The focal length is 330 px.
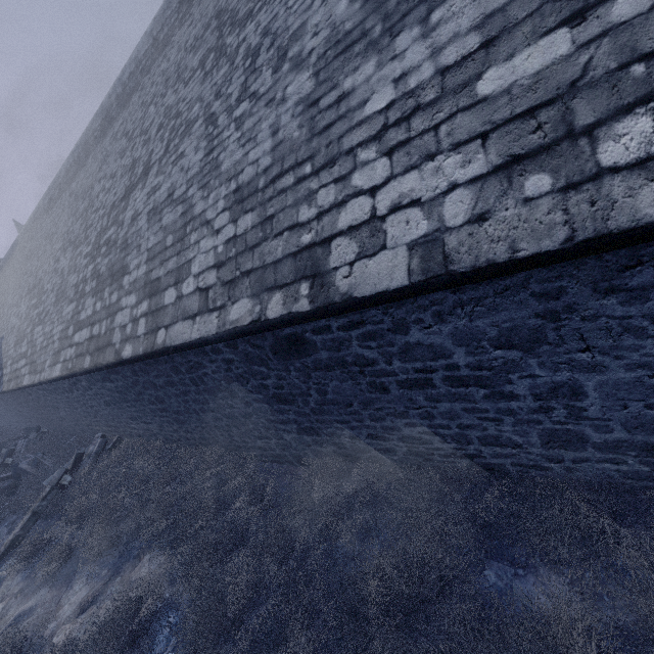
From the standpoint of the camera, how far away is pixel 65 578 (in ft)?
20.0

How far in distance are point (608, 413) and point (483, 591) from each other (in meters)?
1.84

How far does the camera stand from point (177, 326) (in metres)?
4.54

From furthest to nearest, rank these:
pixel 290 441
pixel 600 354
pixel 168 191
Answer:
pixel 168 191 → pixel 290 441 → pixel 600 354

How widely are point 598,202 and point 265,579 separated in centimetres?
462

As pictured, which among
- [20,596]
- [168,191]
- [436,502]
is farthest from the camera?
[20,596]

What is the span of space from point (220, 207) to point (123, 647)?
18.5 feet

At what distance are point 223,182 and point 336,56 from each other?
2.04 m

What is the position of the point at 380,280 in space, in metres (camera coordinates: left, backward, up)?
(-0.42, -2.55, 0.36)

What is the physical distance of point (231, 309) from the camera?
3.79 metres

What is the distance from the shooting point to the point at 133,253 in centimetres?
620

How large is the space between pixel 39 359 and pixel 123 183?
592 cm

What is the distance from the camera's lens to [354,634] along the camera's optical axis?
2.98 metres

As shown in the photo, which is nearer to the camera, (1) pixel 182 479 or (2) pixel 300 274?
(2) pixel 300 274

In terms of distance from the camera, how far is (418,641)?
2.75 meters

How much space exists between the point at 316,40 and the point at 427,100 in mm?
2025

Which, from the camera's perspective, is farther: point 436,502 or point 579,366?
point 436,502

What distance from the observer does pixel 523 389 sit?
2754mm

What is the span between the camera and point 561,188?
1.89 metres

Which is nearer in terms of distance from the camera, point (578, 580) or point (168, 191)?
point (578, 580)

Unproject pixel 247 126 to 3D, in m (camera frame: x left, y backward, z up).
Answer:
(1.05, -4.32, 2.66)

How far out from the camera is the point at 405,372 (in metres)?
3.22

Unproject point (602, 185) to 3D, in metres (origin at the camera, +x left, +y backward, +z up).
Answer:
(-1.49, -1.77, 0.77)
